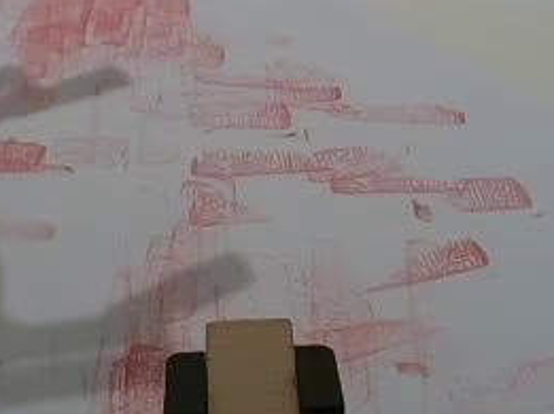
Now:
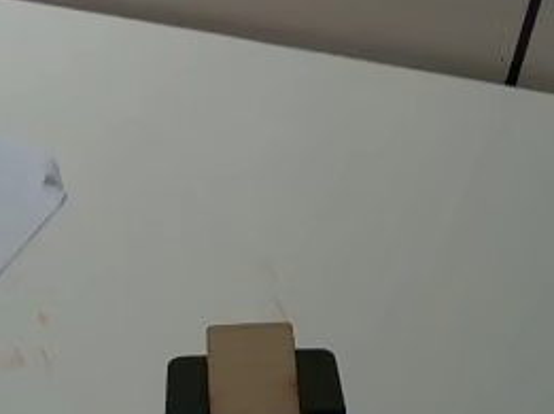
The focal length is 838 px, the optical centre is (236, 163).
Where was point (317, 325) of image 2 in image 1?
out of view
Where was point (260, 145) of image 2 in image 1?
out of view
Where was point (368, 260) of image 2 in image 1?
out of view
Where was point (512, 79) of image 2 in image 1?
out of view
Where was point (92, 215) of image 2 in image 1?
out of view
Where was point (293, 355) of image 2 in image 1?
on the gripper
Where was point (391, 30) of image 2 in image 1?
out of view
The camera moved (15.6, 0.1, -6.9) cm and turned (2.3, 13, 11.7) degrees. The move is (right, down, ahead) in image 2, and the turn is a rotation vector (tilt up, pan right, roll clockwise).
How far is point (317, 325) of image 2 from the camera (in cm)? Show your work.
Match in image 1: out of view, so can't triangulate
Depth ~ 28.1 cm
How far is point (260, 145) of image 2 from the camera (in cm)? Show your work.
Match in image 1: out of view, so can't triangulate
Depth ~ 34.2 cm
